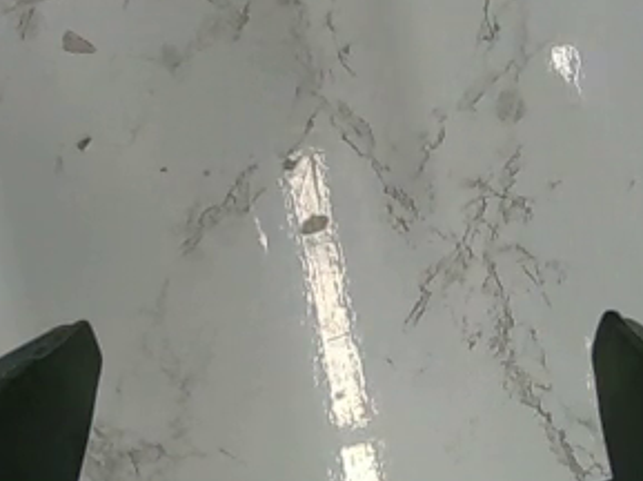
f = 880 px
estimated depth of the surface at [292, 344] - 12.9 in.
the surface at [635, 125]/the surface at [99, 79] farther from lens - The surface at [635, 125].
distance camera to the surface at [192, 45] - 12.0 in.
the surface at [426, 163] observed depth - 13.3 in.
the surface at [196, 123] z distance from camera - 12.1 in.
distance camera to the surface at [241, 92] - 12.3 in.
